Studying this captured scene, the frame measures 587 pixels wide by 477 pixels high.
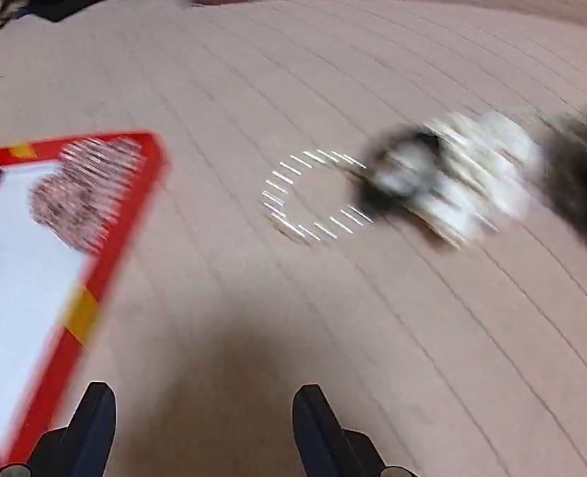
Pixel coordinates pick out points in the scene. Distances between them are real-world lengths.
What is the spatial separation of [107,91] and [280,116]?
0.648ft

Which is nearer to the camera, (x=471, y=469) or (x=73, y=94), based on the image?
(x=471, y=469)

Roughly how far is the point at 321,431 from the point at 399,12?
17.23 inches

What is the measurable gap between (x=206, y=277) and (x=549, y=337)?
0.187m

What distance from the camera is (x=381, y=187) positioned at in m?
0.231

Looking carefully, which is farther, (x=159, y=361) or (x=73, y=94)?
(x=73, y=94)

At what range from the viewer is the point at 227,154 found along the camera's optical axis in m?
0.293

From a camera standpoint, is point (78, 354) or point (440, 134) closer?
point (78, 354)

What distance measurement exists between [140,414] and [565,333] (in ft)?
0.718

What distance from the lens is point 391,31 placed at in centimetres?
37.7

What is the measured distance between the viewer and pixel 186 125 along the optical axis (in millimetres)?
323

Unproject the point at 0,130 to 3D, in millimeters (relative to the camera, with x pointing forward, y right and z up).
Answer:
(388, -318, 131)

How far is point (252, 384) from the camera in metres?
0.192

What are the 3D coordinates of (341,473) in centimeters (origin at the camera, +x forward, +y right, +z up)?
(7.7, 1.2, -4.6)

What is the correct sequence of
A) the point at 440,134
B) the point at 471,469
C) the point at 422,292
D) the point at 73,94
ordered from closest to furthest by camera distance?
the point at 471,469 < the point at 422,292 < the point at 440,134 < the point at 73,94

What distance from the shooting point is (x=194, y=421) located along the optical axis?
18.1cm

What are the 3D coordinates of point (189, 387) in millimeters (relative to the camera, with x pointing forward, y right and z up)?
(192, -48, -71)

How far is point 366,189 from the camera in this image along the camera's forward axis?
240 mm

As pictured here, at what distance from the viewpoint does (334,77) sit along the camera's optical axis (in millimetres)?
336

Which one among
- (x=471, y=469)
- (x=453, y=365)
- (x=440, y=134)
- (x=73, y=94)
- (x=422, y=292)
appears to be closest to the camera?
(x=471, y=469)

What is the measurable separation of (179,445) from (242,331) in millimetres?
64

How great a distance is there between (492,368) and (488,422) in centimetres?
2.6

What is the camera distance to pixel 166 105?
347mm
